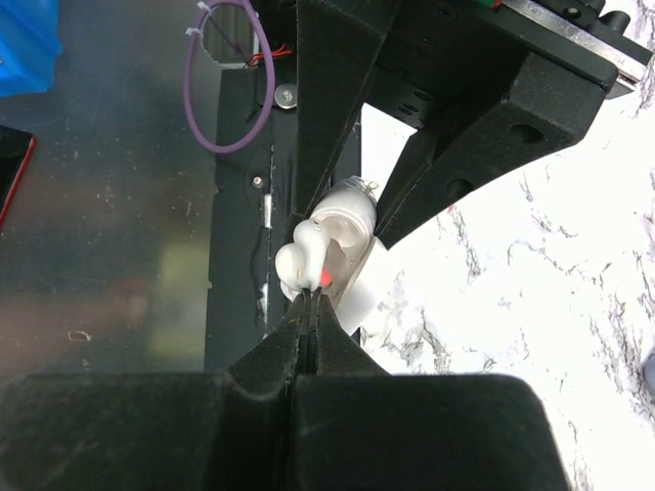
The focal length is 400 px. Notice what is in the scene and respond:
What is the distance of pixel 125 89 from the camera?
457mm

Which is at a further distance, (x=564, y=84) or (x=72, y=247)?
(x=72, y=247)

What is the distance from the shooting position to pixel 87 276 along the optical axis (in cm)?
42.5

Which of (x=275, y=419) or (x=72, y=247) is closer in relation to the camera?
(x=275, y=419)

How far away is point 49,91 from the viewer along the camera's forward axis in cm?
46.4

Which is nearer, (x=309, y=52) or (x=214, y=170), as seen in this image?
(x=309, y=52)

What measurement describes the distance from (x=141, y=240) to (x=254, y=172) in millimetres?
140

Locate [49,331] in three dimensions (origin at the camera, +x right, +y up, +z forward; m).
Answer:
(-0.295, -0.089, 0.418)

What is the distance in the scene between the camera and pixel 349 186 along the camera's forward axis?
5.92 inches

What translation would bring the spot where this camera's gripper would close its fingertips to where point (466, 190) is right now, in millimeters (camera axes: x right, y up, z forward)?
(49, 37, -24)

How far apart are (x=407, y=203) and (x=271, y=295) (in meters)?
0.292

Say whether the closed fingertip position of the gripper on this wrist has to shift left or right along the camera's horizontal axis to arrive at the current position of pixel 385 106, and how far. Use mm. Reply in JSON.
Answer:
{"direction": "right", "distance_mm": 28}

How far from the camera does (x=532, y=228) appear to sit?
0.401m

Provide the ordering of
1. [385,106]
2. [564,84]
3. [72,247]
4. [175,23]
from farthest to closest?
[175,23] → [72,247] → [385,106] → [564,84]

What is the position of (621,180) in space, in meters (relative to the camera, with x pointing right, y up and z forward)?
(0.295, 0.068, 0.402)

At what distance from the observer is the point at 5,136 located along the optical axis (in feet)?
1.489

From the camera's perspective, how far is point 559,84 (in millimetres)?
84

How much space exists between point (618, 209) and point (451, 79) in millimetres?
384

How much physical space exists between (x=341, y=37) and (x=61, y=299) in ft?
1.485

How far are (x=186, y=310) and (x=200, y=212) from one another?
103mm

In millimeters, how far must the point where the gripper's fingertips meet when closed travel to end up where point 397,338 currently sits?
263

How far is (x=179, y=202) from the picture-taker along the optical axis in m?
0.429

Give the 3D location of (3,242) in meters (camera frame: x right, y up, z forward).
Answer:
(-0.361, 0.005, 0.439)

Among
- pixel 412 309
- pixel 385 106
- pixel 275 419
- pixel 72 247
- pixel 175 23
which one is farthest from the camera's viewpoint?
pixel 175 23

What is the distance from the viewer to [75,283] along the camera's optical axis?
1.393ft

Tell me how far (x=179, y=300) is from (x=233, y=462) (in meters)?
0.398

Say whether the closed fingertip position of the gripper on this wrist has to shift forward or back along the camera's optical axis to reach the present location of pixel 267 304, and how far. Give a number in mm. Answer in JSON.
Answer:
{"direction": "forward", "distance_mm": 256}
